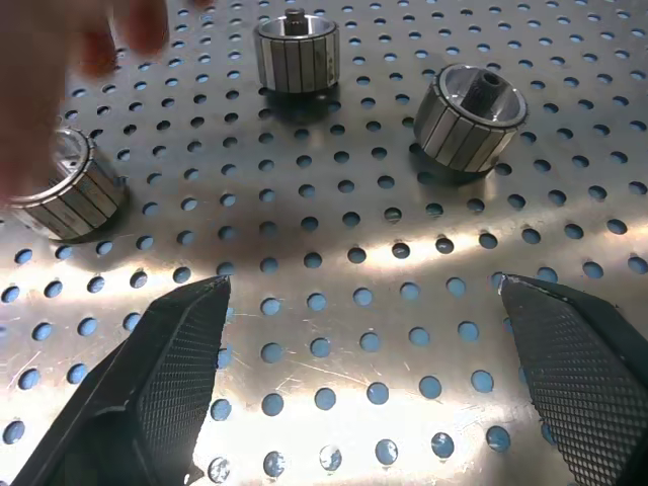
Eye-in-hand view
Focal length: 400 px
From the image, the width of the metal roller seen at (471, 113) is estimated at 3cm.
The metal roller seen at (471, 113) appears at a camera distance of 14cm.
